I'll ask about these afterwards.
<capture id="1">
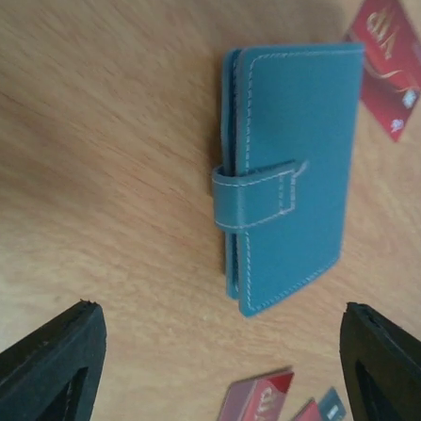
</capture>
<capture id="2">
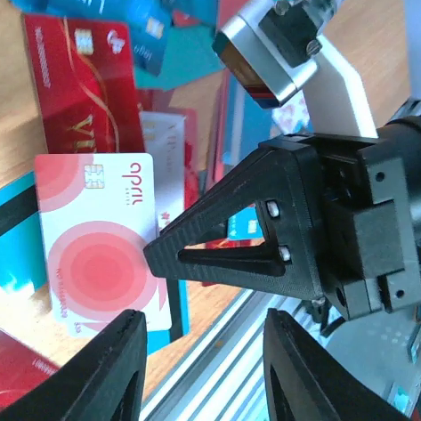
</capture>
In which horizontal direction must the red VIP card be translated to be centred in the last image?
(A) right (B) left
A
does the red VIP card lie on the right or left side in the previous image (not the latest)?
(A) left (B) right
B
